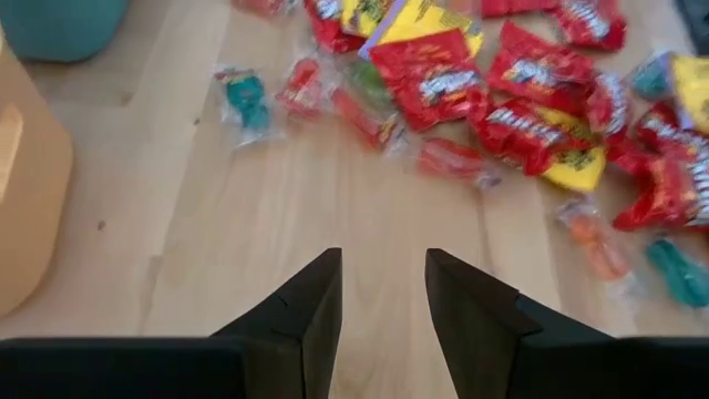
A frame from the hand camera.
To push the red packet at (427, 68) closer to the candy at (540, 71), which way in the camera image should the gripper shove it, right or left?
Right.
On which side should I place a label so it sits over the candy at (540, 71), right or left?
Right.
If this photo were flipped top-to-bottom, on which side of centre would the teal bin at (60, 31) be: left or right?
Left.
